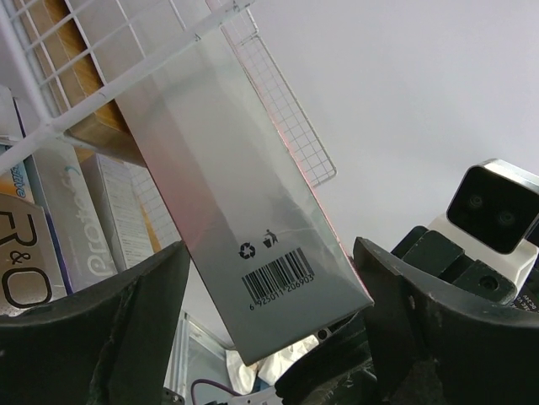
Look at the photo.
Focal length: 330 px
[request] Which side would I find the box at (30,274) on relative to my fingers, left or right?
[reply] Left, judging by the image.
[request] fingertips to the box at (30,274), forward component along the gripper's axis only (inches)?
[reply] Looks like 0.3 inches.
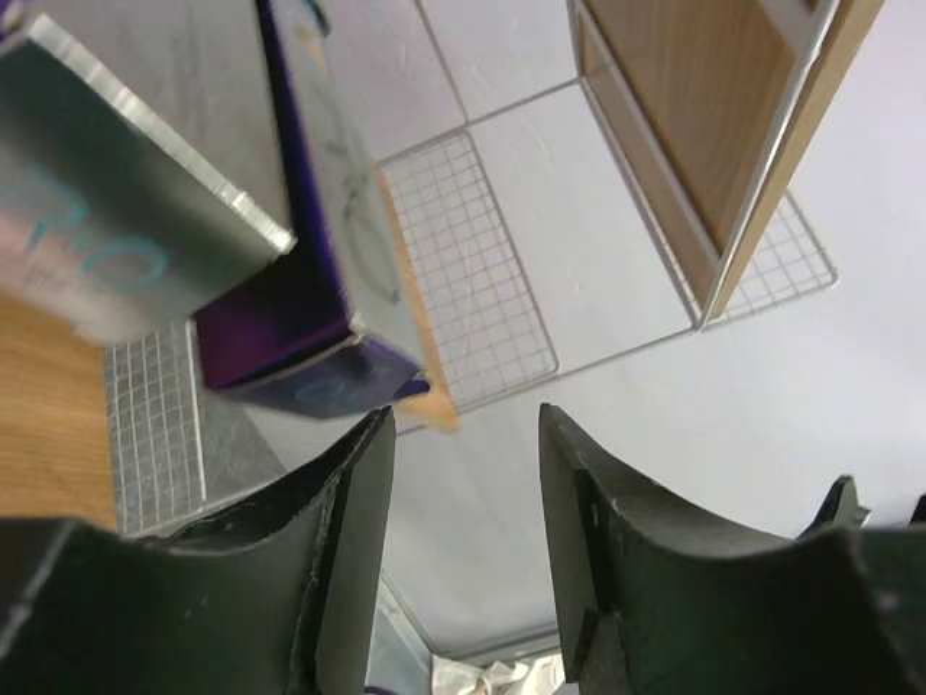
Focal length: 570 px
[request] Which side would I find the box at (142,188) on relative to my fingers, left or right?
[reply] Left, judging by the image.
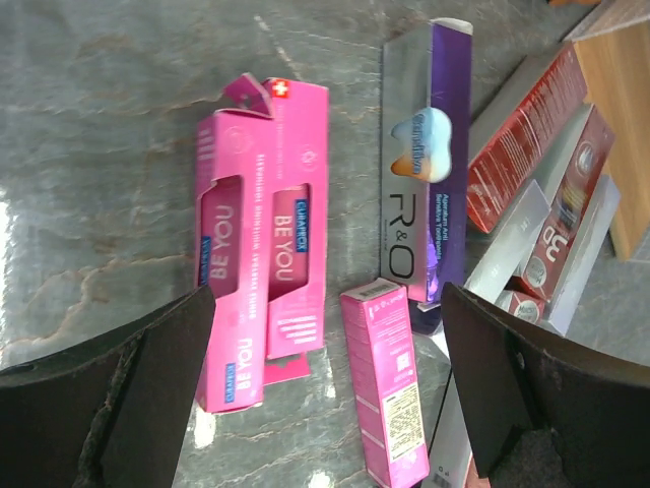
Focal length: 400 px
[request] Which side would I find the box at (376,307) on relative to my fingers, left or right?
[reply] Right, judging by the image.
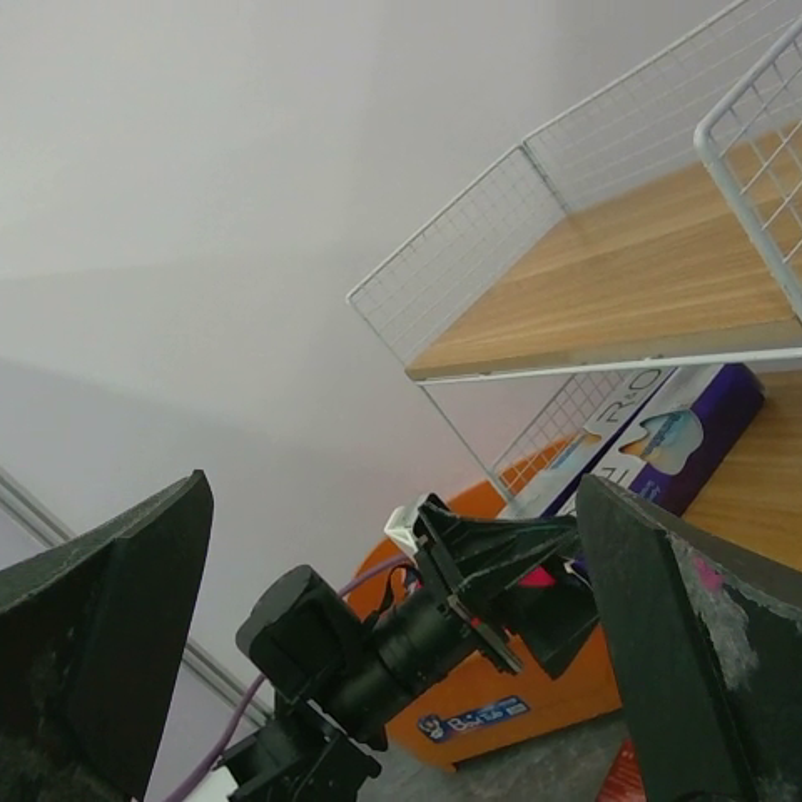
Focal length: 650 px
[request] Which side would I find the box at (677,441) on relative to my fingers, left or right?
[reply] Right, judging by the image.
